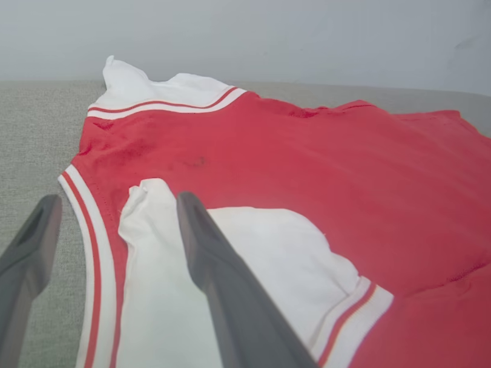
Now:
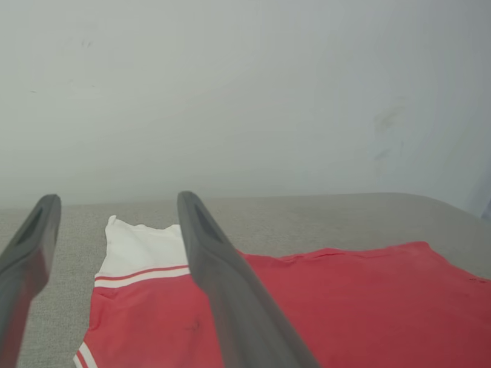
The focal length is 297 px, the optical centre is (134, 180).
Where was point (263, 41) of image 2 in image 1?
out of view
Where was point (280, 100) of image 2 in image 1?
out of view
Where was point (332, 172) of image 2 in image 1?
[404, 60]
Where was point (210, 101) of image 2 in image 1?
out of view
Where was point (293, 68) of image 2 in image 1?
out of view
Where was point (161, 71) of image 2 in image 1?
out of view
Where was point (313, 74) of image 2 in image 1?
out of view
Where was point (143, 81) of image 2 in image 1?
out of view
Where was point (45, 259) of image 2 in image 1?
on the gripper
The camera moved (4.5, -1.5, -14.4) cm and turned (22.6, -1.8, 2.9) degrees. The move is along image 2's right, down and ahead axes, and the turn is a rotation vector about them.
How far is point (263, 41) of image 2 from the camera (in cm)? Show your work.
Match in image 1: out of view, so can't triangulate
Depth ≈ 60.4 cm
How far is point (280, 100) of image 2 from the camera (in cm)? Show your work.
Match in image 1: out of view, so can't triangulate
Depth ≈ 66.0 cm
